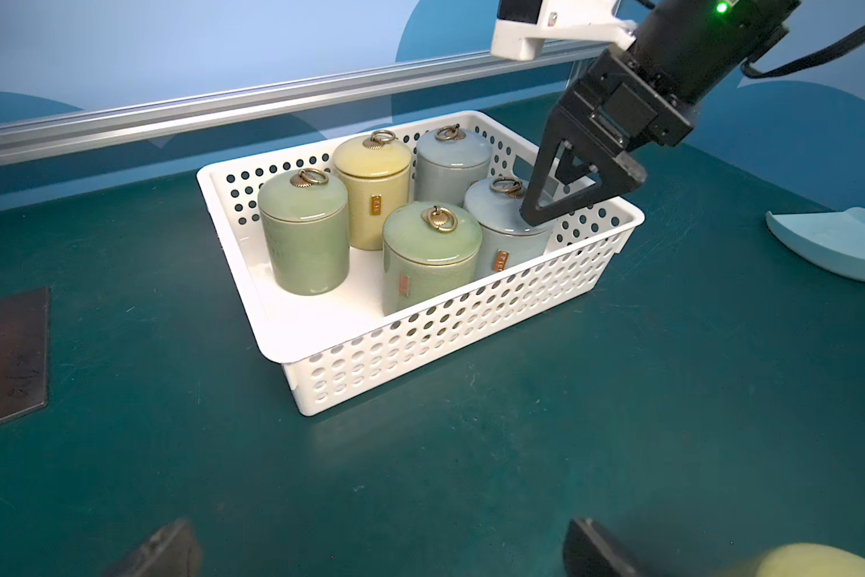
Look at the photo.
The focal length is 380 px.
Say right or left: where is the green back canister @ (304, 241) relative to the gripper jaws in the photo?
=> left
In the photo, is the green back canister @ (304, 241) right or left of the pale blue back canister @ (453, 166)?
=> left
